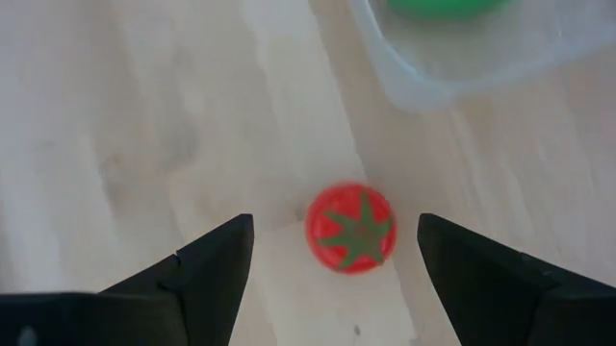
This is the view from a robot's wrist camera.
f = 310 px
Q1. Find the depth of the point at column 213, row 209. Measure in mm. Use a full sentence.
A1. Seen from the camera, the point at column 213, row 209 lies at a depth of 228 mm.

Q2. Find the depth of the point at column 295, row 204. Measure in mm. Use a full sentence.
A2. Seen from the camera, the point at column 295, row 204 lies at a depth of 222 mm.

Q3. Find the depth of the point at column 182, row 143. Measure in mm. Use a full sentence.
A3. Seen from the camera, the point at column 182, row 143 lies at a depth of 232 mm.

